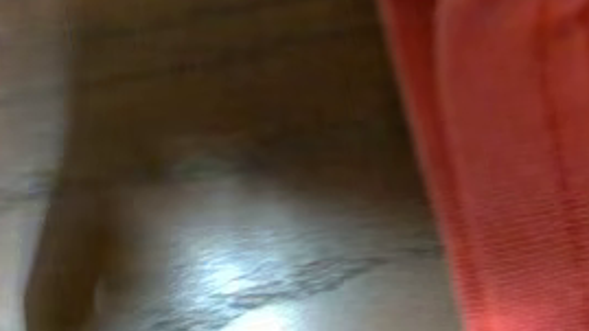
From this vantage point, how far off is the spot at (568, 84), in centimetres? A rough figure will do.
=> Approximately 8 centimetres
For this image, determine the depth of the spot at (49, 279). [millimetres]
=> Approximately 102 millimetres
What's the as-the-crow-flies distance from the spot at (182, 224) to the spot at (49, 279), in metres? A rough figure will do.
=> Approximately 0.02 metres
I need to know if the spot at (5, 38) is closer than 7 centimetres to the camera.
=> No
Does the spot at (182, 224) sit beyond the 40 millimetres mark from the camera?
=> Yes
